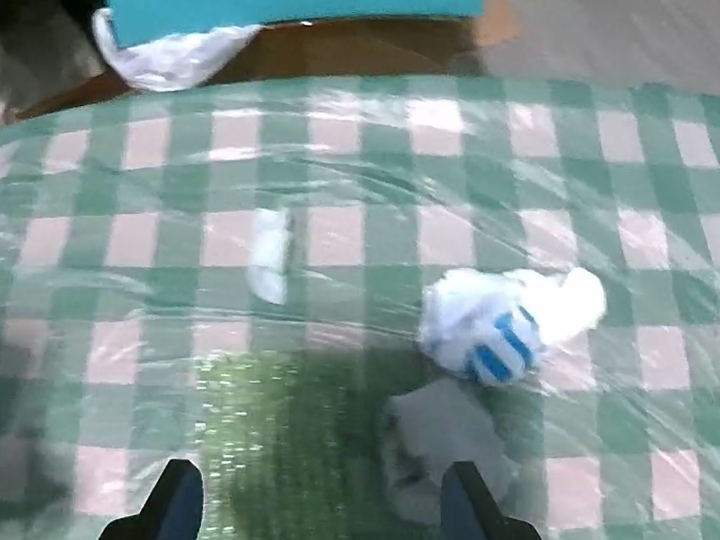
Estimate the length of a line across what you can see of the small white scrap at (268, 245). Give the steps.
Real size ≈ 5.2 cm
Edges: (265, 301), (271, 208)
Size in the image = √((271 − 265)² + (301 − 208)²) = 93 px
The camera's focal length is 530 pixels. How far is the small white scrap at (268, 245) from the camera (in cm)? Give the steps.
Depth = focal length × real size ÷ size in the image = 530 × 5.2 ÷ 93 = 29.6 cm
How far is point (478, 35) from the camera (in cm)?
48.7
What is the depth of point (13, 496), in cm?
24.3
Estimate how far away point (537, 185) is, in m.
0.279
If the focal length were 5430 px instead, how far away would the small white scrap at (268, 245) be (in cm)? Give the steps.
Depth = focal length × real size ÷ size in the image = 5430 × 5.2 ÷ 93 = 303.6 cm
